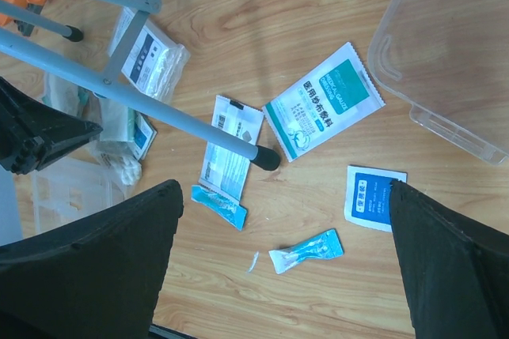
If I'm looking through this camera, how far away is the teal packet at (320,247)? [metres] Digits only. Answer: 0.309
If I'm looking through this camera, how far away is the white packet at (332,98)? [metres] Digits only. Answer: 0.288
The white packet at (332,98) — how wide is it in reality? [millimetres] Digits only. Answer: 57
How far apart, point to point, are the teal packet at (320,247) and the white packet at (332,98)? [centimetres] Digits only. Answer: 13.5
